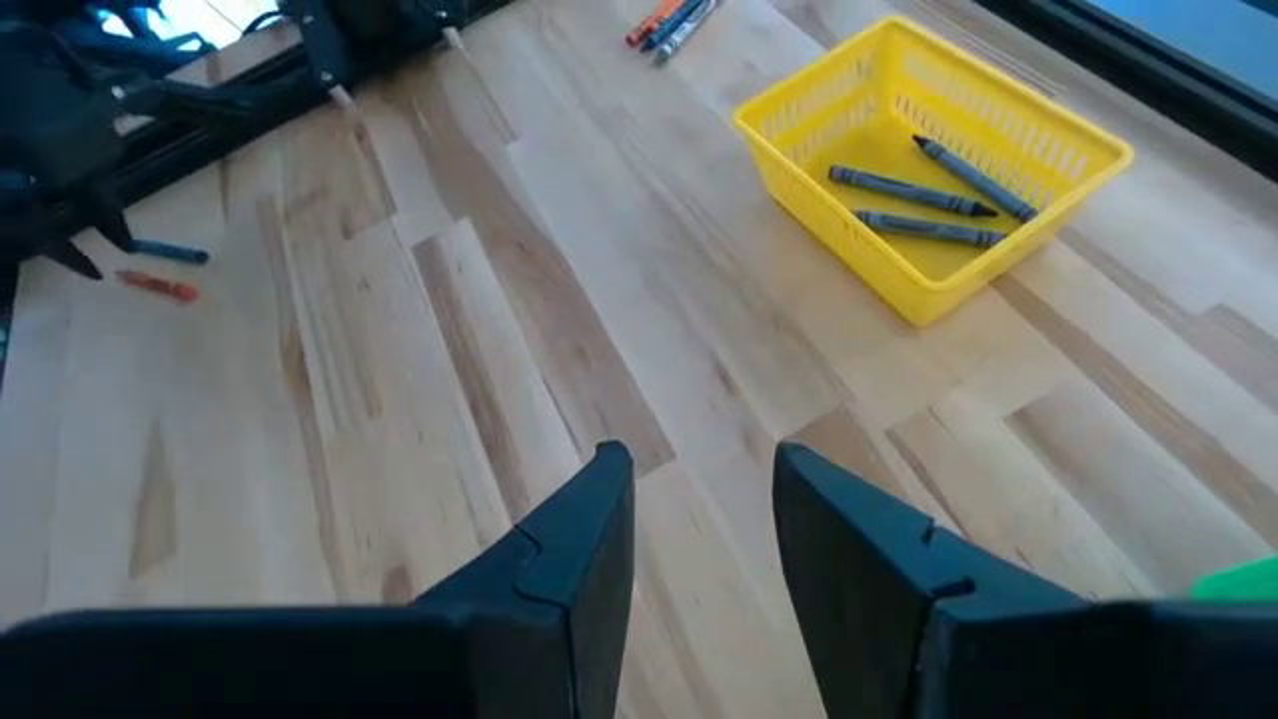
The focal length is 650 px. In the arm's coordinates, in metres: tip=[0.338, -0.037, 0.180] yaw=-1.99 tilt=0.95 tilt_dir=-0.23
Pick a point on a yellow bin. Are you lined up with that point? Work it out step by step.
Yellow bin: pixel (929, 170)
Where the gripper would land if lowered straight down: (797, 648)
Offset right in the picture ≈ 0.102 m
Offset up in the picture ≈ 0.243 m
Picture right, in the arm's axes = (cos(yaw), sin(yaw)) = (cos(-1.99), sin(-1.99)) = (-0.407, -0.913)
Picture up, in the arm's axes = (-sin(yaw), cos(yaw)) = (0.913, -0.407)
Move = offset right × picture right + offset up × picture up = 0.102 × (-0.407, -0.913) + 0.243 × (0.913, -0.407) = (0.180, -0.192) m
Goal = tip + move = (0.338, -0.037) + (0.180, -0.192) = (0.518, -0.229) m
Length of the move = √(0.180² + (-0.192)²) = 0.263 m
Lined up (within 0.02 m)? 0.263 ≥ 0.02, so no
